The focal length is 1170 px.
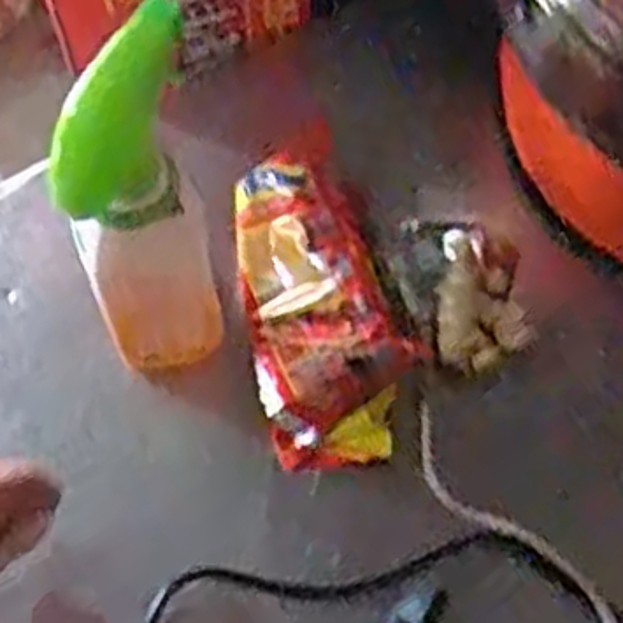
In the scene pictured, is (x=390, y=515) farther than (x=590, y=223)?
No

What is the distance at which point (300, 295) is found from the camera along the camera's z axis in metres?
0.666

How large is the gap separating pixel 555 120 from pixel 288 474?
0.259 metres

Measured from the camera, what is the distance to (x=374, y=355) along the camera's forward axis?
63.9cm

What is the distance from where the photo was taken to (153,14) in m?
0.512

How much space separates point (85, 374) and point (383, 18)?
0.967 feet

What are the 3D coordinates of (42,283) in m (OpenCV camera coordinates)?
(-0.162, -0.017, 0.703)

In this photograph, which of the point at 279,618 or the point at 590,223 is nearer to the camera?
the point at 279,618

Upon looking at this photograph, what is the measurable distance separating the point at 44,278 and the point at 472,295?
10.06 inches

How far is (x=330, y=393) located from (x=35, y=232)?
207 mm

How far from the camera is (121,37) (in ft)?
1.664

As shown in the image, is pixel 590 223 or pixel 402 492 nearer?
pixel 402 492

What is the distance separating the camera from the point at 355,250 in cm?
66.2

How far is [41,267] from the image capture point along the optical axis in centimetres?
70.2

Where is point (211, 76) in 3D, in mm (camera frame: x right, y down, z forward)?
(-66, -154, 783)

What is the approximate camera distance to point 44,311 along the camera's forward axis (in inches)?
27.69

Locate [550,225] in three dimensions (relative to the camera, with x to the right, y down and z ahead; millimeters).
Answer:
(150, -54, 746)

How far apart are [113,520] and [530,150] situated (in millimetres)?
335

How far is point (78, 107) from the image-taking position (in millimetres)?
502

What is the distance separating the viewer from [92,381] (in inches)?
27.10

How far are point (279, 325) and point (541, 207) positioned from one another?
0.644 ft
